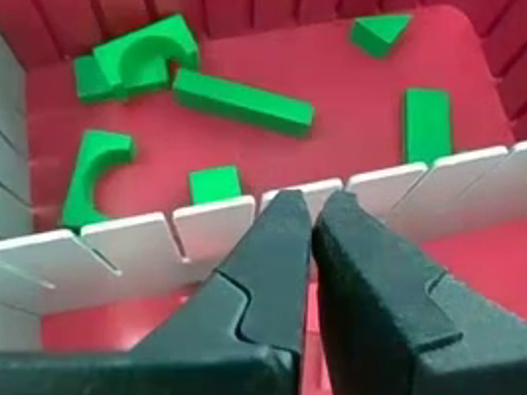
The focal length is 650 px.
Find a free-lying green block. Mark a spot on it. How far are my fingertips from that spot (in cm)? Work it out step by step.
Where the fingertips would meet: pixel (322, 223), depth ≈ 10.9 cm
Free-lying green block: pixel (214, 182), depth ≈ 34.5 cm
Ahead = object depth − fingertip depth = 34.5 − 10.9 = 23.6 cm
Right of the fingertips ≈ -3.5 cm
Down from the fingertips ≈ 1.8 cm
Distance = √(ahead² + right² + down²) = √(23.6² + (-3.5)² + 1.8²) = 23.9 cm
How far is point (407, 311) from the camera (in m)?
0.066
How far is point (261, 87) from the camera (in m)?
0.388
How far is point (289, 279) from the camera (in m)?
0.073
